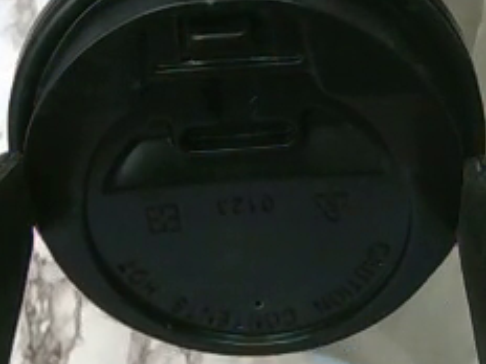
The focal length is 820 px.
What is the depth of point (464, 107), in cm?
14.1
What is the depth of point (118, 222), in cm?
14.3
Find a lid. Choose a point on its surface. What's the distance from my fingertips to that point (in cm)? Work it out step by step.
Where the fingertips would meet: pixel (246, 178), depth: about 14.9 cm
Lid: pixel (246, 97), depth: about 13.5 cm
Ahead = object depth - fingertip depth = 13.5 - 14.9 = -1.4 cm
Right of the fingertips: about 0.0 cm
Down from the fingertips: about -1.5 cm
Total distance = sqrt(ahead^2 + right^2 + down^2) = sqrt((-1.4)^2 + 0.0^2 + (-1.5)^2) = 2.1 cm
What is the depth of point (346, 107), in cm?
13.6
